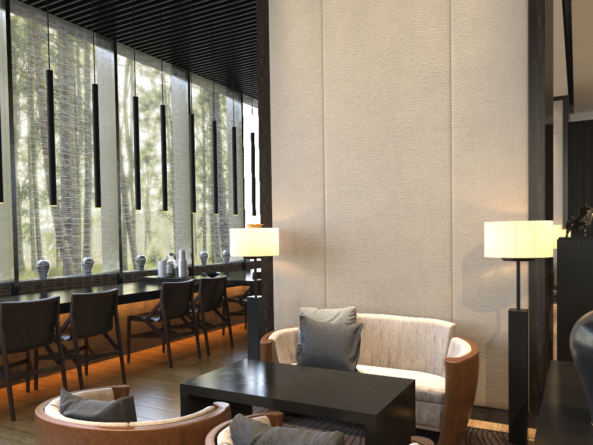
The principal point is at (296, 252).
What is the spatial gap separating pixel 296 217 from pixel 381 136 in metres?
0.91

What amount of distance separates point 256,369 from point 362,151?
1836 millimetres

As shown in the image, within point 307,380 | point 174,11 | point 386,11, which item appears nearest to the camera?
point 307,380

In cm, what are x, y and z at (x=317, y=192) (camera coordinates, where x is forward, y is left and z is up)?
(399, -16, 47)

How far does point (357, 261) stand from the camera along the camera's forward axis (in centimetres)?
385

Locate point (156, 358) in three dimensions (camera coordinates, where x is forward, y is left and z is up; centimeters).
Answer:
(535, 146, -111)

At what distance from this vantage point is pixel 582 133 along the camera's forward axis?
44.2 ft

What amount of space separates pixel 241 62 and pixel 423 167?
5210 millimetres

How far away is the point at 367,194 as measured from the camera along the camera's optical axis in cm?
379

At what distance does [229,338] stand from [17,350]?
2.91 meters

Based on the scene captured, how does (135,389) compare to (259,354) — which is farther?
(135,389)

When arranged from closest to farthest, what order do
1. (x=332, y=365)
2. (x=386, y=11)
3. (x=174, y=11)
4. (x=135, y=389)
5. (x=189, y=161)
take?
(x=332, y=365), (x=386, y=11), (x=135, y=389), (x=174, y=11), (x=189, y=161)

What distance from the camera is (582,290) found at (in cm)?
358

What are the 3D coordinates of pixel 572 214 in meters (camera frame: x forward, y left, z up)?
(13.64, -7.34, 1.02)

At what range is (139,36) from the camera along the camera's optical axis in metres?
6.83

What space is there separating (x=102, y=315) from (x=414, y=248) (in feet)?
8.70

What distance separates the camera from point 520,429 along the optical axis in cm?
302

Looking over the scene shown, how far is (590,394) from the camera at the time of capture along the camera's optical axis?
1887 mm

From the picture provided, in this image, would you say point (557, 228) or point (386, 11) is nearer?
point (386, 11)

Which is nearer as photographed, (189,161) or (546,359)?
(546,359)

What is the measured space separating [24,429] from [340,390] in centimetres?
230

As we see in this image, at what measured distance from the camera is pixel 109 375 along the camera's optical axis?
472 centimetres

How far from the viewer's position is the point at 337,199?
391cm
